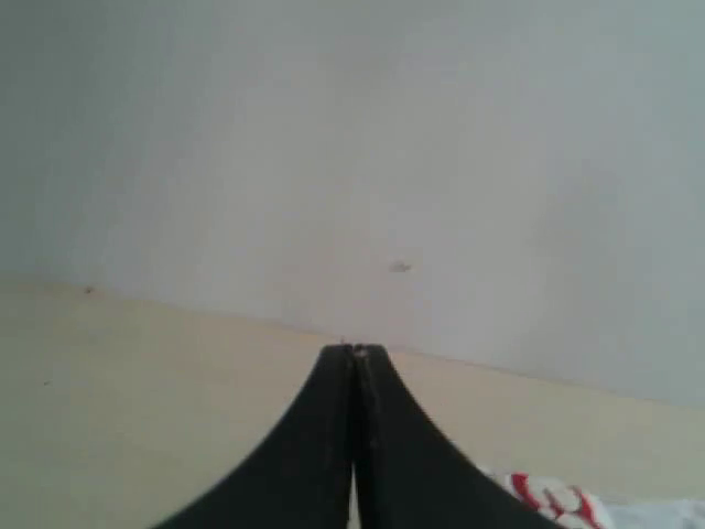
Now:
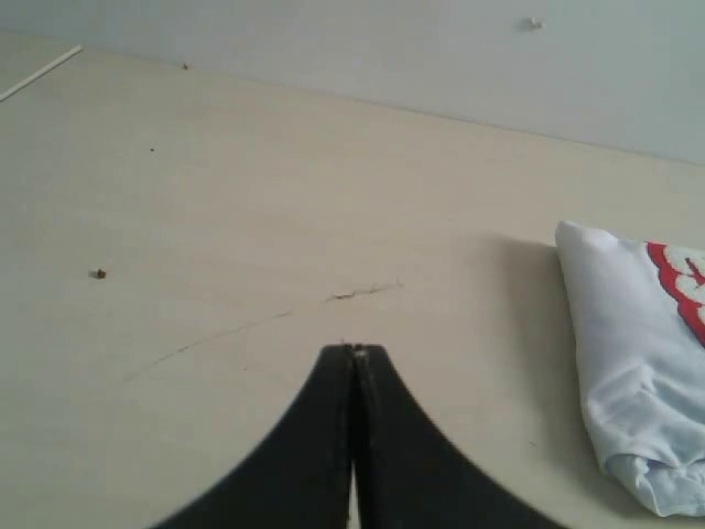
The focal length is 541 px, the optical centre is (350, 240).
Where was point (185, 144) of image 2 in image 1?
[79, 380]
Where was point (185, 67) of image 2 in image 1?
[88, 291]
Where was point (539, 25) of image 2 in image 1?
[409, 268]
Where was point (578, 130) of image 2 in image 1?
[453, 350]
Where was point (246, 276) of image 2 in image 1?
out of view
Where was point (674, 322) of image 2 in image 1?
out of view
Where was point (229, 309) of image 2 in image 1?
out of view
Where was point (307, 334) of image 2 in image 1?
out of view
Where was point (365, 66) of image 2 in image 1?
[264, 294]
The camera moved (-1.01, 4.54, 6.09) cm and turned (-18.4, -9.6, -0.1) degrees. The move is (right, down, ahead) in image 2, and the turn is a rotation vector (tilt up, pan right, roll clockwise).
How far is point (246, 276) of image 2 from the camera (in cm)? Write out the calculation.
In image 1: out of view, so can't triangulate
Depth by eye ~ 38.2 cm
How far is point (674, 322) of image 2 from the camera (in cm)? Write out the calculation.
In image 1: out of view, so can't triangulate
Depth by eye ~ 35.6 cm
